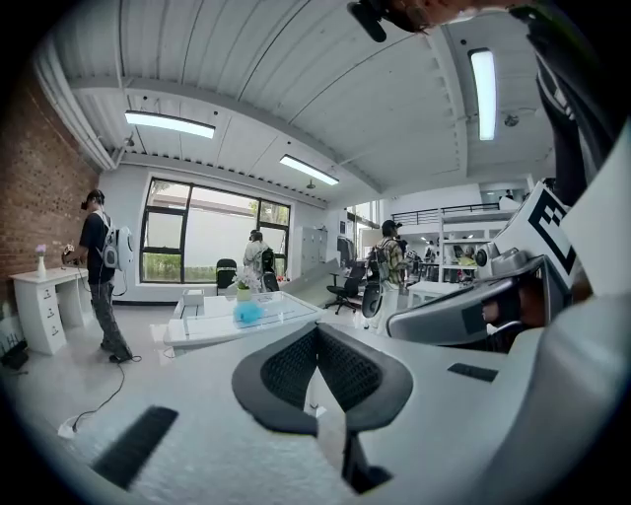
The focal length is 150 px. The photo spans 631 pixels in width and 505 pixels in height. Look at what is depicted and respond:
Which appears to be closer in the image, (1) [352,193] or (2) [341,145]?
(2) [341,145]

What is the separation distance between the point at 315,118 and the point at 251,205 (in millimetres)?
2693

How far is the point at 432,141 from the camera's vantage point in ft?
5.329

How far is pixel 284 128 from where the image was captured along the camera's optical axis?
163.3 cm

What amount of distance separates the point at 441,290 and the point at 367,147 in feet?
7.684

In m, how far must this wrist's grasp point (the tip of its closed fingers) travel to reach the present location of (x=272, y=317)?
0.734

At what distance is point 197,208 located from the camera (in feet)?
9.084

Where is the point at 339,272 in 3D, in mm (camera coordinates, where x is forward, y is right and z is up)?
(4326, 710, -719)

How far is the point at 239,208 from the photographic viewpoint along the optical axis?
3419 millimetres

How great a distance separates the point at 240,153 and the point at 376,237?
459.2 centimetres

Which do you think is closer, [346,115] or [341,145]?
[346,115]

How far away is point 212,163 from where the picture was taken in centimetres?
246.0

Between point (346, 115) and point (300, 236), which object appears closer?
point (346, 115)

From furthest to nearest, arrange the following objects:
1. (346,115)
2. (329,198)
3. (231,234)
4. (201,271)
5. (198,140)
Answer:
1. (329,198)
2. (231,234)
3. (201,271)
4. (198,140)
5. (346,115)

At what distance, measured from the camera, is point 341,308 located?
3.032 metres

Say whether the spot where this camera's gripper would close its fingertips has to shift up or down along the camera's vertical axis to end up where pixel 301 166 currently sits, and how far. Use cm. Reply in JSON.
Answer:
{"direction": "up", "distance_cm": 135.8}

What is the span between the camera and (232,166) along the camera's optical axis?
8.745 ft

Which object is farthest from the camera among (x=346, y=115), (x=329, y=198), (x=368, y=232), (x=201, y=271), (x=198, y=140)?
(x=368, y=232)

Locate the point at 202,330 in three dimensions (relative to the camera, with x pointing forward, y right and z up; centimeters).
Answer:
(48.6, -47.1, -34.5)

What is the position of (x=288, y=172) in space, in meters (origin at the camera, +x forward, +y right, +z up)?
(3.016, -0.594, 1.668)

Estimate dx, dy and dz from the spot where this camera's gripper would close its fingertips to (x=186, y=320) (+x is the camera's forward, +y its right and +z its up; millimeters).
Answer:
(424, -617, -287)

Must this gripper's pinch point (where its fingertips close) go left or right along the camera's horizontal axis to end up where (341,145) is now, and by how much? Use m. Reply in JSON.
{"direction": "right", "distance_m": 0.411}

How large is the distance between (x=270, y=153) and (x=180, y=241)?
256.9 centimetres

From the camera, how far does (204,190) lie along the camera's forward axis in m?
2.846

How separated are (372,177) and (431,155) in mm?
1296

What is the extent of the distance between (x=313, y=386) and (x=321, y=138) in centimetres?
301.4

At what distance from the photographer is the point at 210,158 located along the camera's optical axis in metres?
2.275
